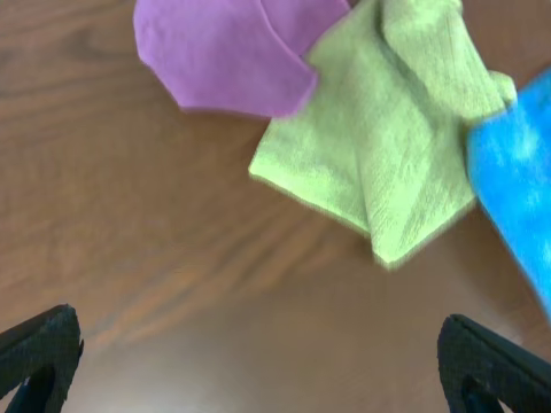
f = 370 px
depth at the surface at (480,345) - 8.1 cm
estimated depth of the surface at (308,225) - 32.6 cm
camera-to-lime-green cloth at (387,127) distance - 31.3 cm
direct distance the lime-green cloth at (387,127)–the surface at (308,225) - 10.5 cm
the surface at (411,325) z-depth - 31.7 cm
